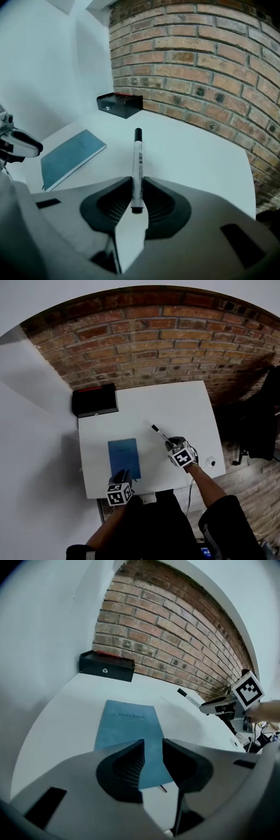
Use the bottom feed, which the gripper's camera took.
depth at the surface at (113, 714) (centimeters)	20.7
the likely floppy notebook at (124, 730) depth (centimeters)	17.9
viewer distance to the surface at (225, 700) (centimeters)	15.8
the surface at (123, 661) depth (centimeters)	41.0
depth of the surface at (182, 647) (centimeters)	42.5
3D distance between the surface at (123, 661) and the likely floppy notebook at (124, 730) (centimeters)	35.9
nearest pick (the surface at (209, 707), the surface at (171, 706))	surface at (209, 707)
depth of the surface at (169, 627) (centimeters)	35.2
